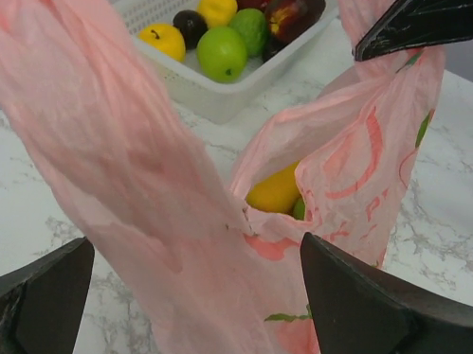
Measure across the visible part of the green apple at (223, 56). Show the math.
True size ~ 8.0 cm
Endpoints: (203, 36), (241, 73)
Apparent size = sqrt((241 - 203)**2 + (73 - 36)**2) = 53 px
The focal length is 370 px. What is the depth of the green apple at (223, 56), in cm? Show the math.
Distance from the camera = focal length * true size / apparent size = 370 * 8.0 / 53 = 55.8 cm
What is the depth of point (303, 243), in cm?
15.1
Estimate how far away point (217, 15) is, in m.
0.638
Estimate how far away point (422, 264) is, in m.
0.453
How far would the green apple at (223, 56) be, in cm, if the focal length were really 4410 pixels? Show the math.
Distance from the camera = focal length * true size / apparent size = 4410 * 8.0 / 53 = 665.7 cm
